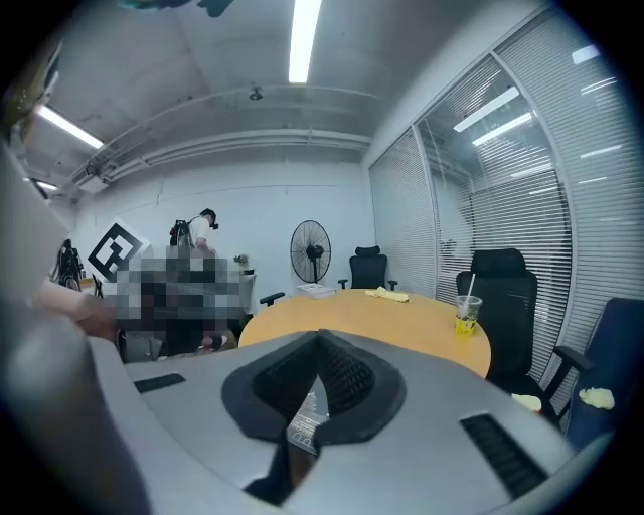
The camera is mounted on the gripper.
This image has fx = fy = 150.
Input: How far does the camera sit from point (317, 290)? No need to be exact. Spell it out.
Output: One hundred one centimetres
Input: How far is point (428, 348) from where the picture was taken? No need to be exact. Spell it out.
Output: Thirty-six centimetres
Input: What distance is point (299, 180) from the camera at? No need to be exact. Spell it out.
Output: Two hundred thirty-six centimetres
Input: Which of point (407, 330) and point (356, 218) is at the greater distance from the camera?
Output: Point (356, 218)
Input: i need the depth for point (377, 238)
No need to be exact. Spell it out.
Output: Two hundred twenty-two centimetres
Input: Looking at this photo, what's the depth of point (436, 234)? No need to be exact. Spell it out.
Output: One hundred nineteen centimetres
